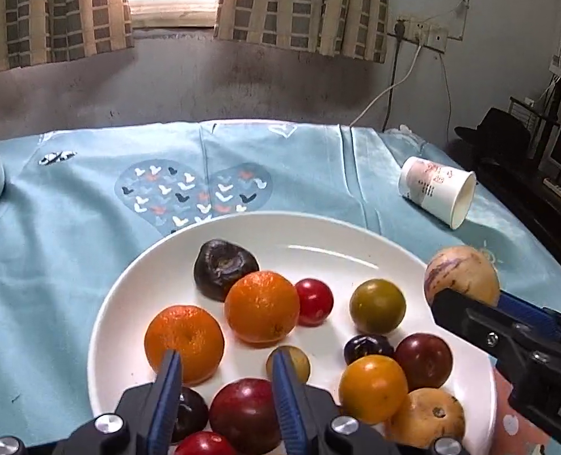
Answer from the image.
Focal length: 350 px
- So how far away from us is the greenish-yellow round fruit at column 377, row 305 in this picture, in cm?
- Roughly 22.1 cm from the viewpoint.
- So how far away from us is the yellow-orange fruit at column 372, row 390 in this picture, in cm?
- Roughly 16.1 cm from the viewpoint.
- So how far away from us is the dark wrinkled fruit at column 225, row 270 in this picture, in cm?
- Roughly 23.5 cm from the viewpoint.
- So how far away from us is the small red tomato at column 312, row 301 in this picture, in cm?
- Roughly 22.4 cm from the viewpoint.
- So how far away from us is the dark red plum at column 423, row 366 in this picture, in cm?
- Roughly 18.2 cm from the viewpoint.
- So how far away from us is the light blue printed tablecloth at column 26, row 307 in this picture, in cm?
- Roughly 20.2 cm from the viewpoint.
